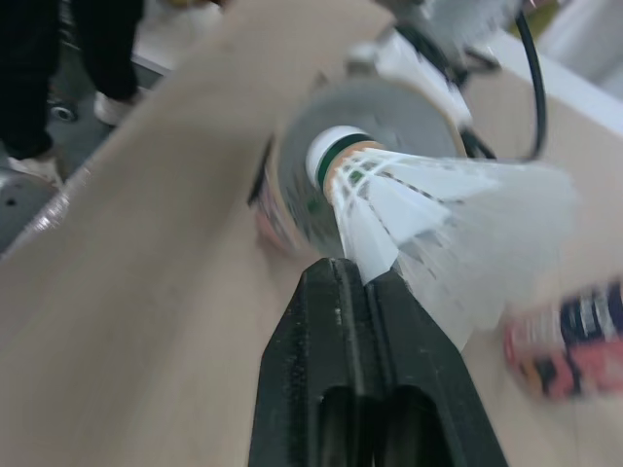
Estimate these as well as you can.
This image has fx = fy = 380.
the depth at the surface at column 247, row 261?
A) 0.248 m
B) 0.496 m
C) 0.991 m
A
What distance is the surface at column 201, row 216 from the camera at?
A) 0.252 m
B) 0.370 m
A
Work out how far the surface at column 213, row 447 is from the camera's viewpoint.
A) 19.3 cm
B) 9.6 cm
A
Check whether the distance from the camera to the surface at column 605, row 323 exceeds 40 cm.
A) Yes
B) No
B
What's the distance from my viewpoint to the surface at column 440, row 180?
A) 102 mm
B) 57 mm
A
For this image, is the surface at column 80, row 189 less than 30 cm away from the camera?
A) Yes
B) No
A
